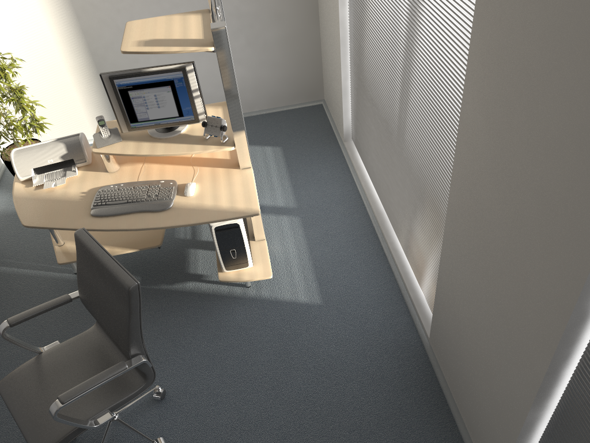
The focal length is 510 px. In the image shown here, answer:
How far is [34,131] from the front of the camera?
13.7 feet

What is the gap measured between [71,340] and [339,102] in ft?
8.94

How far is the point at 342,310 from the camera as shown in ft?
10.1

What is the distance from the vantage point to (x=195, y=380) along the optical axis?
282 centimetres

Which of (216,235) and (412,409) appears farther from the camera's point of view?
(216,235)

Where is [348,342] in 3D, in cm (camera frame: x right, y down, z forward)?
(30, 69, 290)

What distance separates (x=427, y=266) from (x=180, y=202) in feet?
4.63

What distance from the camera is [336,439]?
2.50 meters

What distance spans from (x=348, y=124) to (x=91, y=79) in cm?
224

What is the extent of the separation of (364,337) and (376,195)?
121 cm

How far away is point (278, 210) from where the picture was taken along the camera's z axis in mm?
3809

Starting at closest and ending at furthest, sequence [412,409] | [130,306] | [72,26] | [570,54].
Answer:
[570,54], [130,306], [412,409], [72,26]

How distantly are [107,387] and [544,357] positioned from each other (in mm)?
1766

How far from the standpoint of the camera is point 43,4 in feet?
13.0

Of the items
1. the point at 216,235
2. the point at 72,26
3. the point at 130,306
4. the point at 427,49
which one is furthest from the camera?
the point at 72,26

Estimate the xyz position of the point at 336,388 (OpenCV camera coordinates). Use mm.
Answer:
(221, 883, 2705)

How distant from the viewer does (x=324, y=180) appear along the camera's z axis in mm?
4016

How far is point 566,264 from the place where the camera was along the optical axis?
1.37m

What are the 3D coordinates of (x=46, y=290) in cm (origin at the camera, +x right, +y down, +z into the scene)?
(-167, 46, 343)

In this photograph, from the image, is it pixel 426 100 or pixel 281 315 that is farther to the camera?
pixel 281 315

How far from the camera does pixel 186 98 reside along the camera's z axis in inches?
114

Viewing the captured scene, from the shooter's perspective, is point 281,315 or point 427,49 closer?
point 427,49

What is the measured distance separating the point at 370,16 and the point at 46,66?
2810 millimetres
